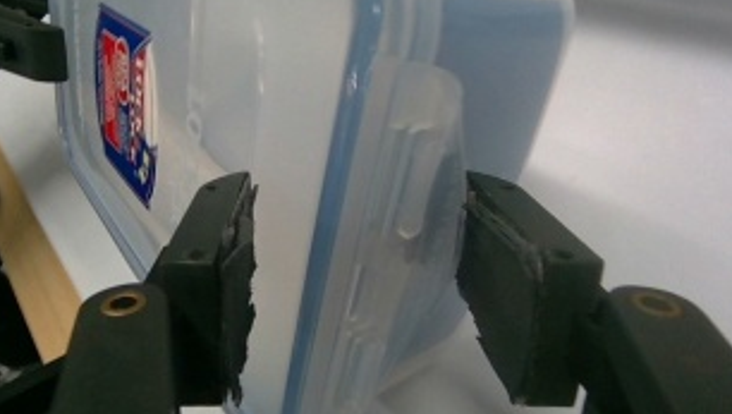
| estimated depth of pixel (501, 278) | 3 in. |
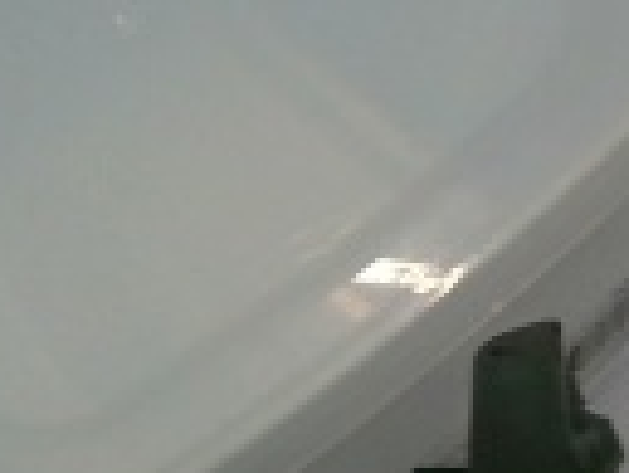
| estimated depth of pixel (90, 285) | 5 in. |
